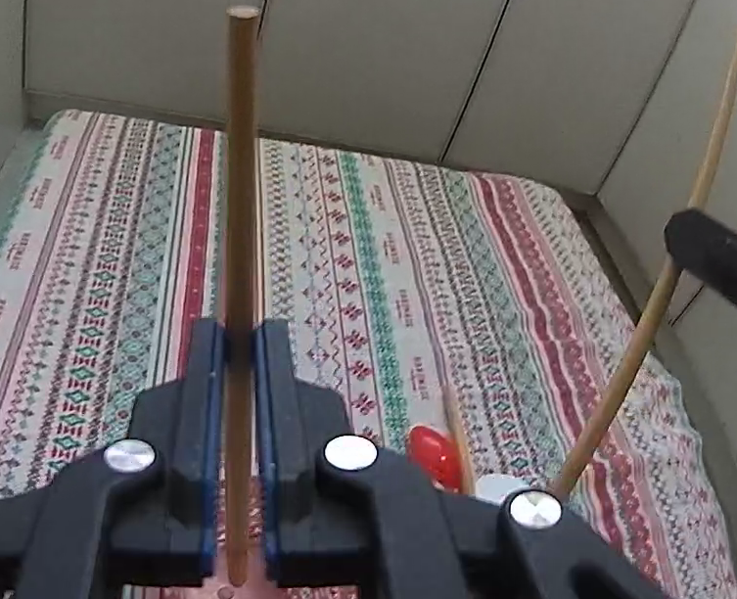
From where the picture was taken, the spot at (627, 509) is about 436 mm away.
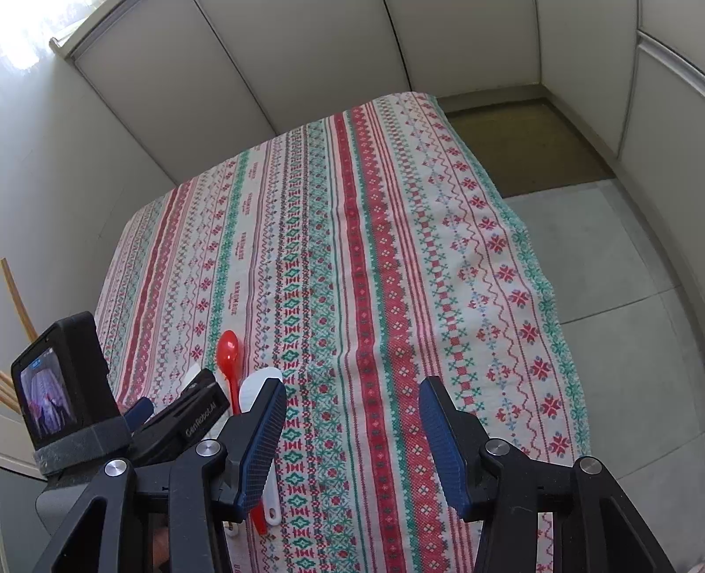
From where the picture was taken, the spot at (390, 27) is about 587 mm away.
